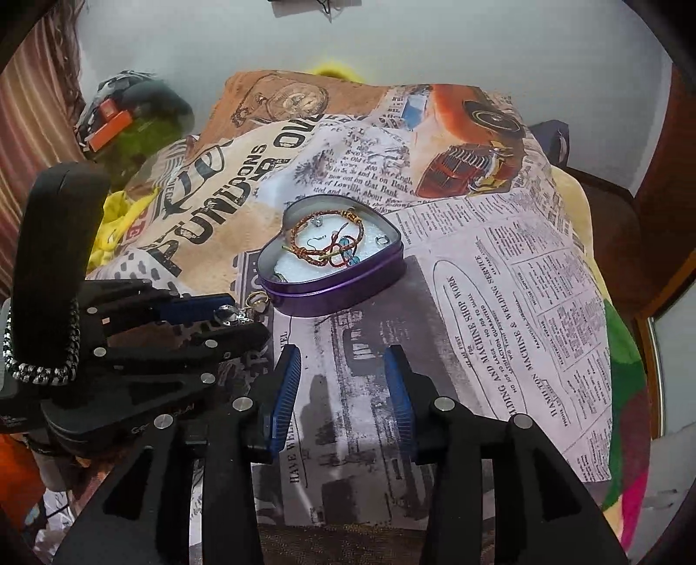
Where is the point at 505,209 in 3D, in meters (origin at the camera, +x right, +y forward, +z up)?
(0.159, 0.214, 0.075)

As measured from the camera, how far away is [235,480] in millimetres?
48

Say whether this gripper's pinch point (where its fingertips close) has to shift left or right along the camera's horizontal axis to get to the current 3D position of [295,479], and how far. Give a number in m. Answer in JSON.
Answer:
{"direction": "left", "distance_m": 0.024}

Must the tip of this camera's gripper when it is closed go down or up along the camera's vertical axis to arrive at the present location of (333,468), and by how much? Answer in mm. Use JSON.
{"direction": "down", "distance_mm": 55}

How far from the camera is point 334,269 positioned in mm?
173

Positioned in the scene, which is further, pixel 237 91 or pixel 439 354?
pixel 237 91

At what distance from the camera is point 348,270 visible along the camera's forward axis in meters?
0.161

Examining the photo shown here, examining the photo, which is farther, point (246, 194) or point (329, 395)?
point (246, 194)

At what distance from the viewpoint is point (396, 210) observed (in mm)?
232

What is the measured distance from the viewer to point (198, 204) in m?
0.261

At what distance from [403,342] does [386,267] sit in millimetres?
49

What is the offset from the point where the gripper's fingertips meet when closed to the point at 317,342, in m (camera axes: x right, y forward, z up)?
(-0.015, 0.036, 0.002)

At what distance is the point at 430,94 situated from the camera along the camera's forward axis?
490mm

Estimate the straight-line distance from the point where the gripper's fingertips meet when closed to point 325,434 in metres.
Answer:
0.042

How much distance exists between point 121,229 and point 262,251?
0.455 metres

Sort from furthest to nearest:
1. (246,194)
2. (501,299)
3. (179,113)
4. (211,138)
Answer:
(179,113), (211,138), (246,194), (501,299)

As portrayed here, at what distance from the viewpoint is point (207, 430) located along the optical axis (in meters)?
0.063

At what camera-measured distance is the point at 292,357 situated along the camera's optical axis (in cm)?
11.0

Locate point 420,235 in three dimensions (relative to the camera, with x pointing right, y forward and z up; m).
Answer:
(0.066, 0.211, 0.043)

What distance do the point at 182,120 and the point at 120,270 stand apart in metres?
1.703

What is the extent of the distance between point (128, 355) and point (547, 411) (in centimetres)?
22.0

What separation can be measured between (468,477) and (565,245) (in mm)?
244

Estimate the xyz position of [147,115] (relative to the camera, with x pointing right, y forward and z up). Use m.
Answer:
(-1.092, 0.996, 0.979)

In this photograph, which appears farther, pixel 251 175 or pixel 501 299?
pixel 251 175

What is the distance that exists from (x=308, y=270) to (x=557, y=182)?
38.9cm

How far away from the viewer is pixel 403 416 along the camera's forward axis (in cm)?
8.0

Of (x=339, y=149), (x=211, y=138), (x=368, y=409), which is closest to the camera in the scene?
(x=368, y=409)
